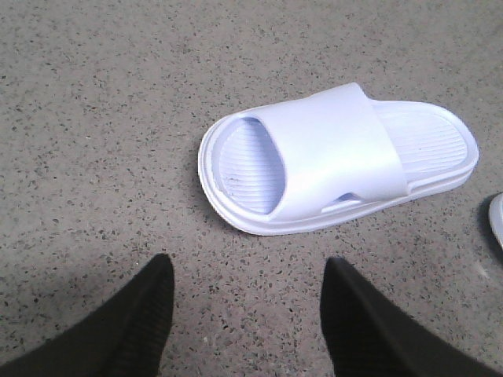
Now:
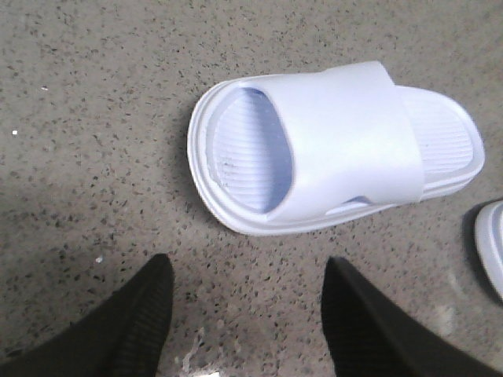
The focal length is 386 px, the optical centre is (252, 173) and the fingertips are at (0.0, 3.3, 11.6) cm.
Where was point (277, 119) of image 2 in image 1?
[270, 139]
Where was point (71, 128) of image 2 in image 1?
[109, 165]
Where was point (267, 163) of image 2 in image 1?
[269, 177]
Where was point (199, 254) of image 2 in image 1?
[218, 255]
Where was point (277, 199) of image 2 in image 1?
[277, 202]
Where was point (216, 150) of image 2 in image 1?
[222, 168]
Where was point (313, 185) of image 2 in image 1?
[305, 188]
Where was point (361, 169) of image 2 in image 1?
[344, 170]
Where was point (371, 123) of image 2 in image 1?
[349, 132]
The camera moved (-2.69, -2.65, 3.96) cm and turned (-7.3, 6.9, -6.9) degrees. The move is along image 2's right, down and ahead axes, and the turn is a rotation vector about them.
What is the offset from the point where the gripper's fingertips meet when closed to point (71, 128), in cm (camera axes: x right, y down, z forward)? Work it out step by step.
In image 1: (109, 165)
Lens distortion: small
With the camera's turn undone = (109, 165) rotated by (7.3, -6.9, 6.9) degrees = (56, 92)
Parallax in y = 92 − 128 = -36 px
Pixels from centre = 92 − 173 = -81 px
Depth = (focal length × move down − pixels from centre × move ahead) / parallax = (386 × (-2.65) − (-81) × 3.96) / (-36) = (-1022.9 − (-320.76)) / (-36) = -702.14 / (-36) = 19.5 cm
Right of the camera = (x − centre x) × depth / focal length = (71 − 252) × 19.5 / 386 = -9.1 cm
Down from the camera = (y − centre y) × depth / focal length = (128 − 173) × 19.5 / 386 = -2.3 cm
From the fingertips = (right, down, depth) − fingertips = (-9.1, -2.3, 19.5) − (0.0, 3.3, 11.6) = (-9.1, -5.6, 7.9) cm
Between the fingers? no
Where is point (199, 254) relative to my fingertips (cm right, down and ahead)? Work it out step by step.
In image 1: (218, 255)
Lens distortion: small
With the camera's turn undone = (218, 255) rotated by (7.3, -6.9, 6.9) degrees = (165, 198)
Parallax in y = 198 − 254 = -56 px
Pixels from centre = 198 − 173 = 25 px
Depth = (focal length × move down − pixels from centre × move ahead) / parallax = (386 × (-2.65) − 25 × 3.96) / (-56) = (-1022.9 − 99) / (-56) = -1121.9 / (-56) = 20.0 cm
Right of the camera = (x − centre x) × depth / focal length = (199 − 252) × 20.0 / 386 = -2.7 cm
Down from the camera = (y − centre y) × depth / focal length = (254 − 173) × 20.0 / 386 = 4.2 cm
From the fingertips = (right, down, depth) − fingertips = (-2.7, 4.2, 20.0) − (0.0, 3.3, 11.6) = (-2.7, 0.9, 8.4) cm
Between the fingers? no
